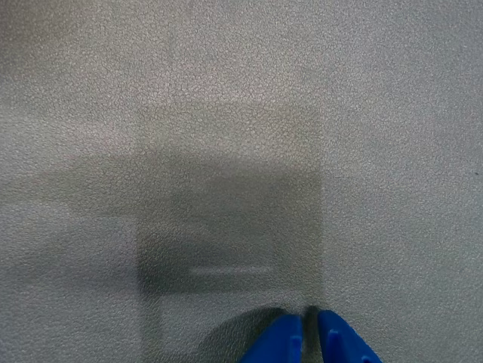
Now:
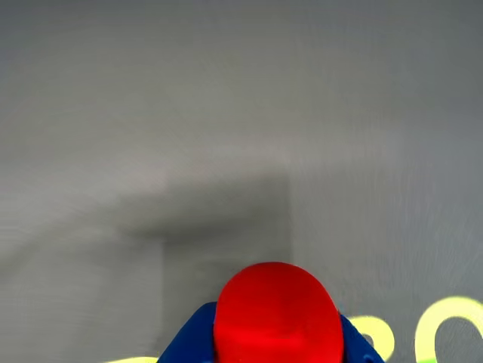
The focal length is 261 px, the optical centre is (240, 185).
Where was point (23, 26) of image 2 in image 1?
out of view
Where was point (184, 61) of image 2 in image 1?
out of view
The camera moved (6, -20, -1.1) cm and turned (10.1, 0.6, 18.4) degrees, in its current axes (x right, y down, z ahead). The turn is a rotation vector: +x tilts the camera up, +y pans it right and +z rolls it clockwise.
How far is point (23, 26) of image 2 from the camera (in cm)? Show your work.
In image 1: out of view, so can't triangulate
Estimated depth ≈ 12.6 cm
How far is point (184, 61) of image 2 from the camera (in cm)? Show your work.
In image 1: out of view, so can't triangulate
Estimated depth ≈ 12.6 cm
